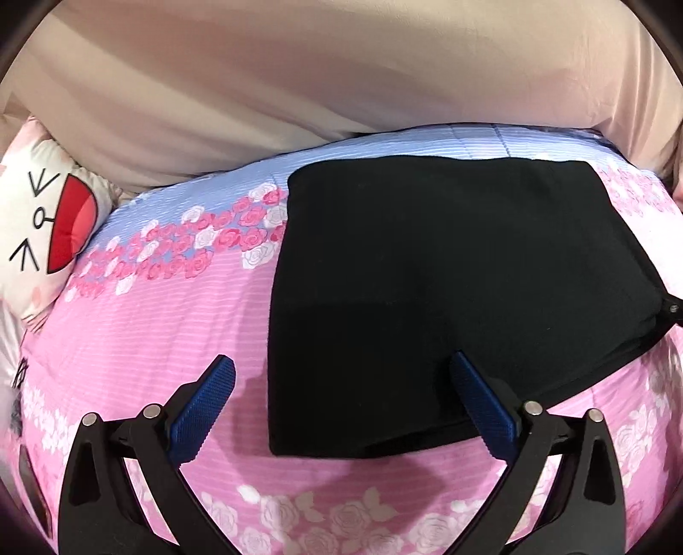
What's the camera depth reading for the folded black pants at pixel (461, 299), in cm? Tell me briefly. The folded black pants at pixel (461, 299) sits about 11.7 cm away.
How far back from the lens is the spot at (308, 175), in cm? Tell me briefly. Somewhere near 19.8 cm.
Would you say the pink floral quilt at pixel (150, 342) lies more than 10 cm from where the camera is? Yep
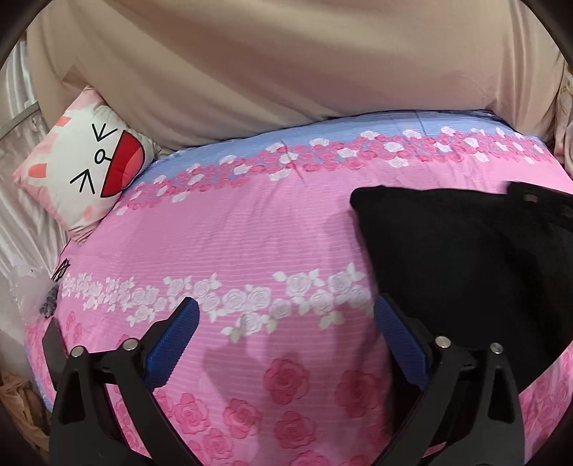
What's the camera depth reading for the spot at (383, 234), in cm? Tell me briefly. The spot at (383, 234) sits about 19.3 cm away.
How far back from the lens is the spot at (411, 144), in cm? Tell me briefly. Somewhere near 33.6 cm.
Would you say the spot at (178, 206) lies more than 65 cm from where the camera is? Nope
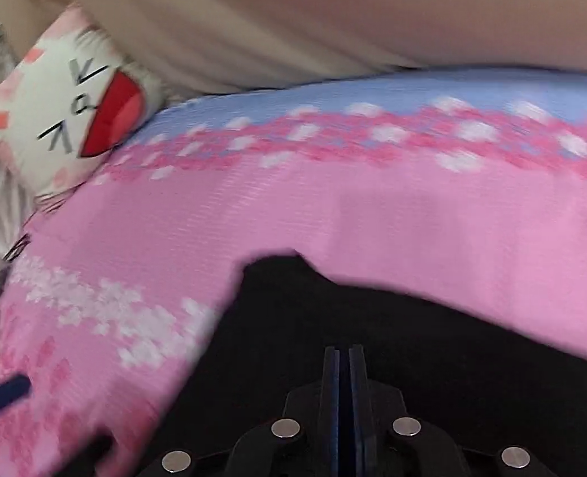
What's the camera depth reading for the spot at (139, 412), in cm? Tell me briefly. The spot at (139, 412) sits about 20.7 cm away.
How far back from the lens is the pants at pixel (453, 373), in cm? Tell me briefly. Somewhere near 14.3 cm.
Would you say the spot at (314, 111) lies more than 80 cm from where the camera is? Nope
